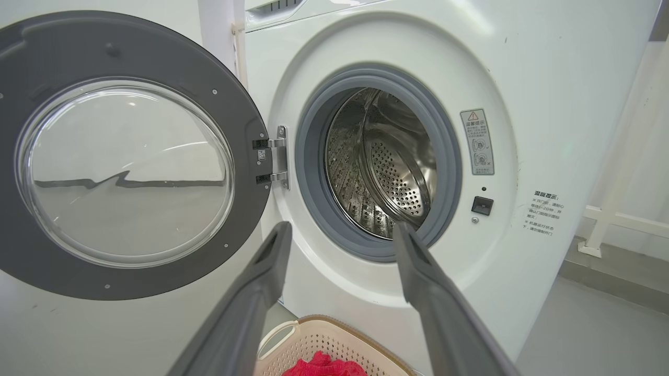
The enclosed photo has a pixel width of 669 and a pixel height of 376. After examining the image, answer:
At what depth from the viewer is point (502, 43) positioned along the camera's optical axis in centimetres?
25.5

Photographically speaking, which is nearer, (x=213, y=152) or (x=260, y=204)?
(x=213, y=152)

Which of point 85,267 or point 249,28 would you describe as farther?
point 249,28

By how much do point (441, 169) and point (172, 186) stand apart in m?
0.422

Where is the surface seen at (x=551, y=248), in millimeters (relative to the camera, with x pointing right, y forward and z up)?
(240, 272, -68)

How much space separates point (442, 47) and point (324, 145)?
31.5cm

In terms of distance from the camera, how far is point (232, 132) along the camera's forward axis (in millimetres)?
466

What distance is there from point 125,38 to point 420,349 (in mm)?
658

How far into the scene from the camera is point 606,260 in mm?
867

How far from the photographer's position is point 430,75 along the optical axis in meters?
0.323

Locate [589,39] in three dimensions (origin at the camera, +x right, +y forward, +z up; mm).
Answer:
(228, 212, 131)

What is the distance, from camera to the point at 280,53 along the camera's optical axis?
1.494 ft

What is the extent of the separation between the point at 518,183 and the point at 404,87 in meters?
0.184

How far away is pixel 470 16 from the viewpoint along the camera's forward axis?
0.871 ft

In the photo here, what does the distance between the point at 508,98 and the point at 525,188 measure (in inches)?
3.89

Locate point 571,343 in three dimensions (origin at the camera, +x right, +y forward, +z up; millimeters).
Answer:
(636, 643, -420)

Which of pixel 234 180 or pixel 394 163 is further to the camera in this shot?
pixel 394 163

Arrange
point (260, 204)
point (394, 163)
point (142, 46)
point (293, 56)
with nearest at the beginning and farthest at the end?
1. point (142, 46)
2. point (293, 56)
3. point (260, 204)
4. point (394, 163)

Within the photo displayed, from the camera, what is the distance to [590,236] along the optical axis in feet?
2.847

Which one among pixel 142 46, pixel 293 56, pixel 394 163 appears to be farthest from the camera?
pixel 394 163

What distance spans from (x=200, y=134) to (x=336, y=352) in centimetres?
50.5

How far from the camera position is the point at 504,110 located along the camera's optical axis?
274mm

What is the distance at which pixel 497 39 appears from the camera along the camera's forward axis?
257 mm
